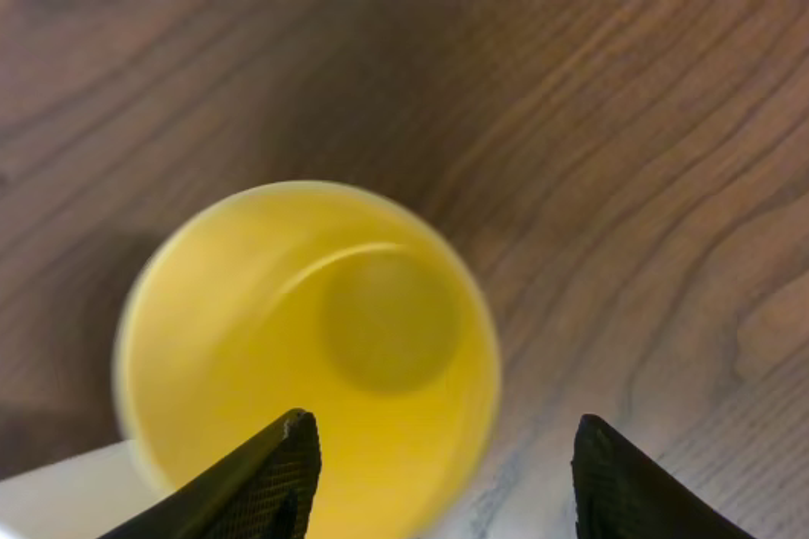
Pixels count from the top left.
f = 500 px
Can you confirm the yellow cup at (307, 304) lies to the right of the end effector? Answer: No.
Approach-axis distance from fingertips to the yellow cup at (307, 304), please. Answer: 0.080 m.
